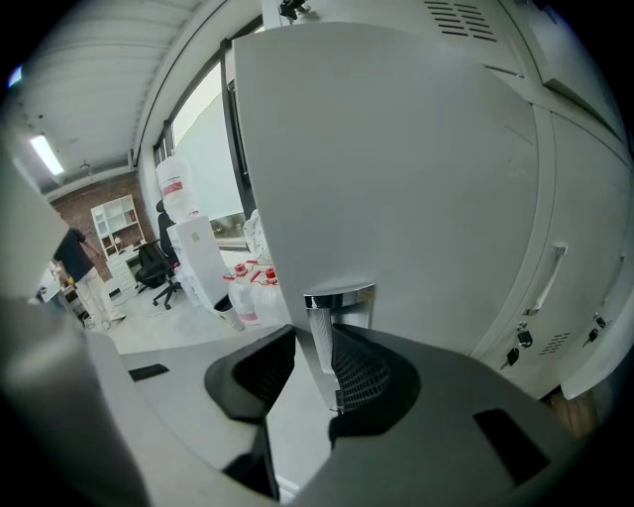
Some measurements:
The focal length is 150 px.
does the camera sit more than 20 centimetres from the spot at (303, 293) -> no
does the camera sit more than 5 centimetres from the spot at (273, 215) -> yes
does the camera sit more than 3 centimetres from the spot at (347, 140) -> yes
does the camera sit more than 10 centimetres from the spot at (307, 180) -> no
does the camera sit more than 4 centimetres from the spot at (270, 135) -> yes
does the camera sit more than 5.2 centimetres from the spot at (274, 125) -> yes
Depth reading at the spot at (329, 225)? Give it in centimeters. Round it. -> 9 centimetres
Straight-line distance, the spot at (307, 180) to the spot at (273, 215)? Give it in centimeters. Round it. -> 3 centimetres
